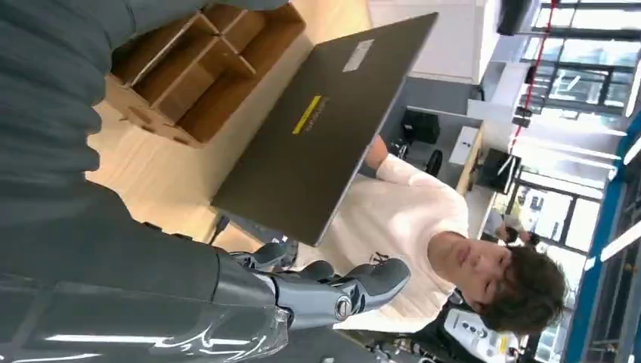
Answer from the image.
The point at 305,235 and the point at 162,178: which one is nearer to the camera? -> The point at 305,235.
Find how much deeper the point at 449,316 is than the point at 205,74 in this image. Spell it out. -> One hundred fifty centimetres.
Where along the depth axis is the point at 178,162, counting from the camera? Spell it out. -> Forty-six centimetres.
Can you tell how far the point at 123,63 is from the camera? Spell it out. -> Twenty-nine centimetres.
Let me know the depth of the point at 125,125. Spell it out. -> Thirty-nine centimetres.
What's the spatial distance between the point at 123,63 and the point at 125,125? Spell it out. -> Twelve centimetres.
Distance from the point at 205,74 to the point at 178,162? Spell it out. -> Fifteen centimetres.
